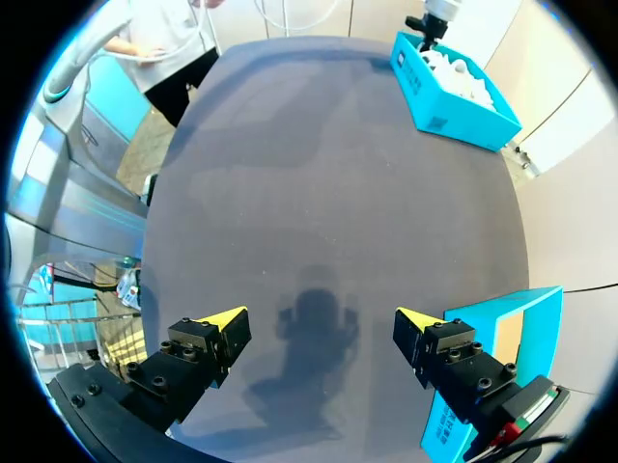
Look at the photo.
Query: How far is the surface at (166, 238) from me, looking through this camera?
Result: Its depth is about 0.340 meters.
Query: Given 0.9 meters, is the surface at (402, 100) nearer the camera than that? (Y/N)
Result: Y.
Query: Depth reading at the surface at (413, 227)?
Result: 0.352 meters or so.
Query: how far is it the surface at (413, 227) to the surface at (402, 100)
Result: 0.360 meters
